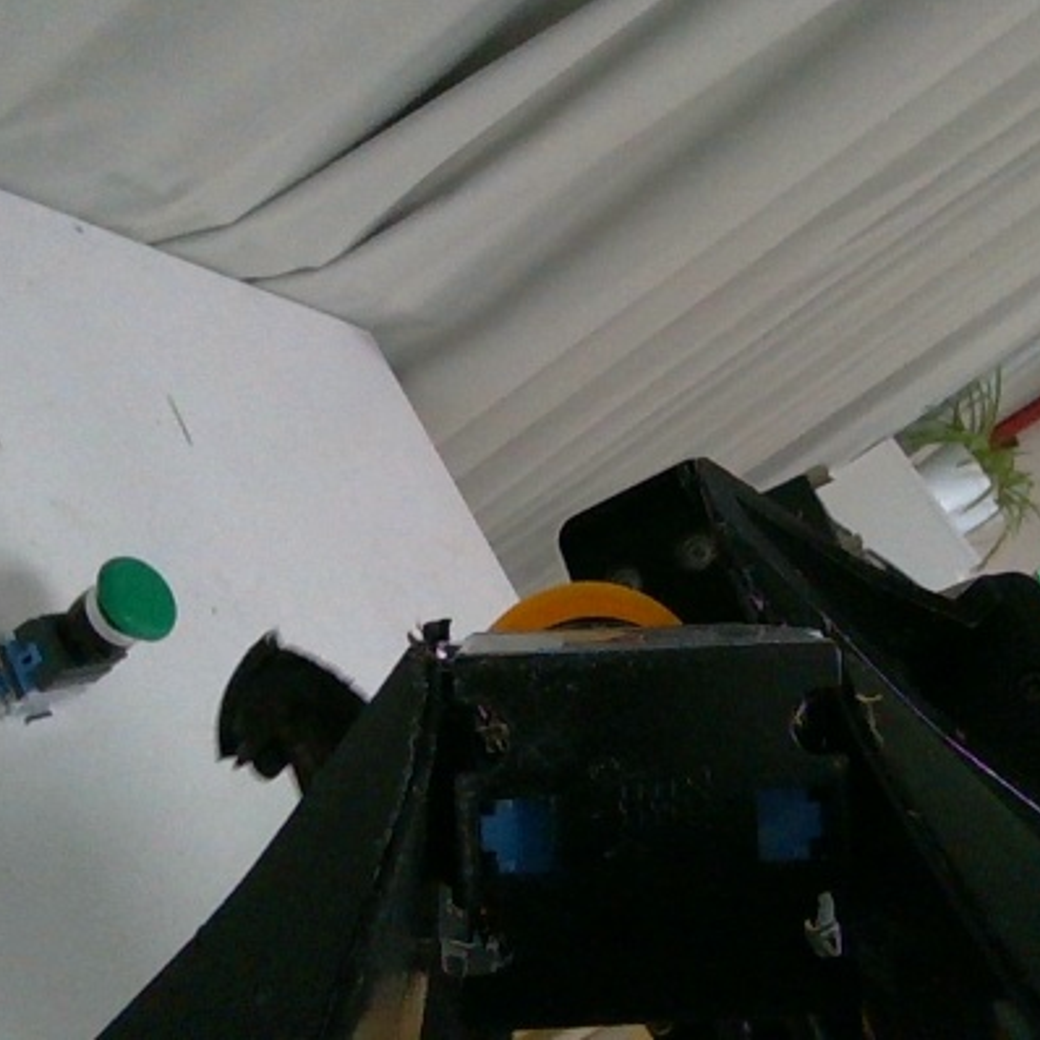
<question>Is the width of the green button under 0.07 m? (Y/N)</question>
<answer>Y</answer>
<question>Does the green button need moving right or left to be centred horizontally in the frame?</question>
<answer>Right</answer>
